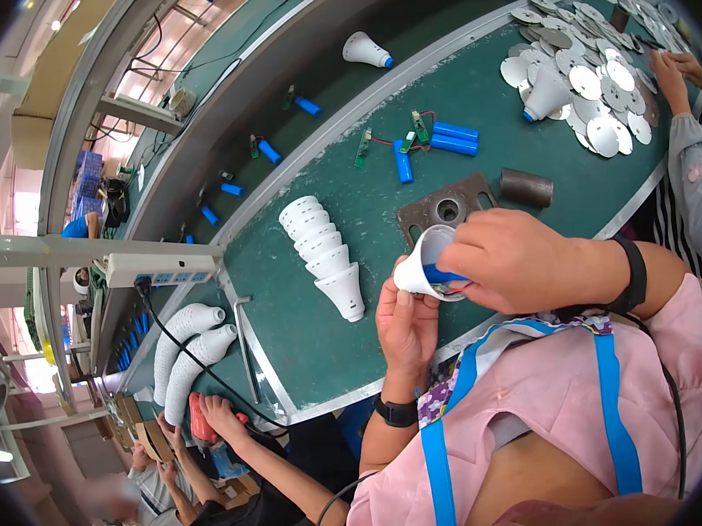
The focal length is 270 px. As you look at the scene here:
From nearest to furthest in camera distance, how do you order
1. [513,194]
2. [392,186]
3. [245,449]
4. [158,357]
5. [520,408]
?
[520,408] → [513,194] → [392,186] → [245,449] → [158,357]

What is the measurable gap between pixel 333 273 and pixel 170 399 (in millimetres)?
654

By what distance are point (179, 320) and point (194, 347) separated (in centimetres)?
7.6

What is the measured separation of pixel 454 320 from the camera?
34.2 centimetres

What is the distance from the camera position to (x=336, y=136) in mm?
418

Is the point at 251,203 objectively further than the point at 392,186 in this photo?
Yes

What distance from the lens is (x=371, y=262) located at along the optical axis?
1.281 feet

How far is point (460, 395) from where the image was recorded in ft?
0.623

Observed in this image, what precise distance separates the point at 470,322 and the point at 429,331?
3.10 inches

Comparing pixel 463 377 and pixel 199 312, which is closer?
pixel 463 377

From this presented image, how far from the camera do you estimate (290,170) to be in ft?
1.493

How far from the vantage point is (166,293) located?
65.9cm

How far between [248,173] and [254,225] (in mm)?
117

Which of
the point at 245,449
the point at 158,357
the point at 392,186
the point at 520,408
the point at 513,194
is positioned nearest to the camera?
the point at 520,408

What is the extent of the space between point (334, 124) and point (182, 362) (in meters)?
0.607

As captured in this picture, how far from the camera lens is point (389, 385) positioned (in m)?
0.302

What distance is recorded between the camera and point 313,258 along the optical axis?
36.0 cm

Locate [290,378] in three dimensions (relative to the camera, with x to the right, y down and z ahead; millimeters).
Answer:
(-109, 210, 450)

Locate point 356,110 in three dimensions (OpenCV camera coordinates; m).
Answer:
(0.011, -0.259, 0.405)

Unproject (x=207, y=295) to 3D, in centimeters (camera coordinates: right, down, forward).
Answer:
(-32.9, 7.4, 55.4)

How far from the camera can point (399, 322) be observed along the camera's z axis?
26.9 centimetres

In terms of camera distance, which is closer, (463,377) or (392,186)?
(463,377)

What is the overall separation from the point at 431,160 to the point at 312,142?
21.0 cm
